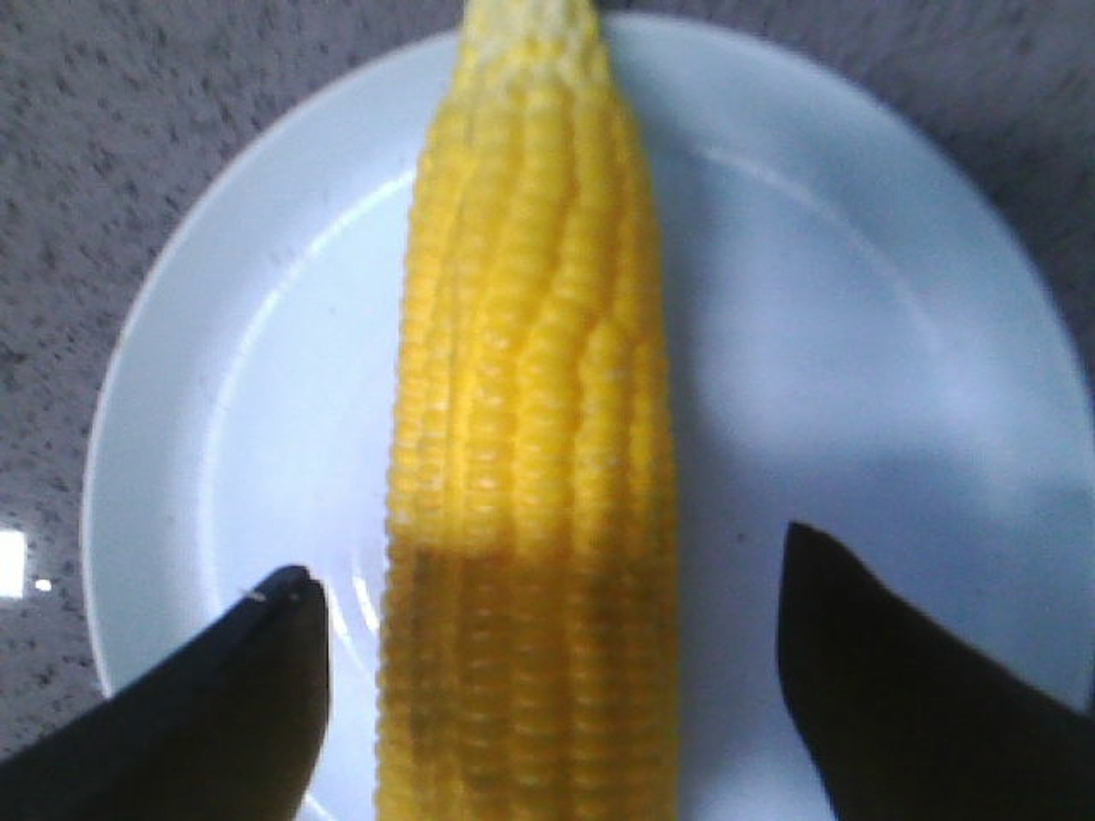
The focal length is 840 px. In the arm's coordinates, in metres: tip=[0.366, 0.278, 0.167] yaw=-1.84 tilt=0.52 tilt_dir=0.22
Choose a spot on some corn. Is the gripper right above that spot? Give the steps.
Corn: pixel (531, 631)
Spot straight below the gripper: (563, 621)
Offset right in the image ≈ -0.005 m
Offset up in the image ≈ -0.001 m
Image right, in the arm's axes = (cos(yaw), sin(yaw)) = (cos(-1.84), sin(-1.84)) = (-0.266, -0.964)
Image up, in the arm's axes = (-sin(yaw), cos(yaw)) = (0.964, -0.266)
Move = offset right * image right + offset up * image up = -0.005 * (-0.266, -0.964) + (-0.001) * (0.964, -0.266) = (0.000, 0.005) m
Target = tip + move = (0.366, 0.278) + (0.000, 0.005) = (0.366, 0.283) m
Distance to move = sqrt(0.000^2 + 0.005^2) = 0.005 m
Lined up (within 0.02 m)? 0.005 < 0.02, so yes
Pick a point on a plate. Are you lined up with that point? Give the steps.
Plate: pixel (880, 392)
Spot straight below the gripper: (563, 621)
Offset right in the image ≈ 0.047 m
Offset up in the image ≈ 0.033 m
Image right, in the arm's axes = (cos(yaw), sin(yaw)) = (cos(-1.84), sin(-1.84)) = (-0.266, -0.964)
Image up, in the arm's axes = (-sin(yaw), cos(yaw)) = (0.964, -0.266)
Move = offset right * image right + offset up * image up = 0.047 * (-0.266, -0.964) + 0.033 * (0.964, -0.266) = (0.019, -0.054) m
Target = tip + move = (0.366, 0.278) + (0.019, -0.054) = (0.385, 0.224) m
Distance to move = sqrt(0.019^2 + (-0.054)^2) = 0.057 m
Lined up (within 0.02 m)? 0.057 >= 0.02, so no
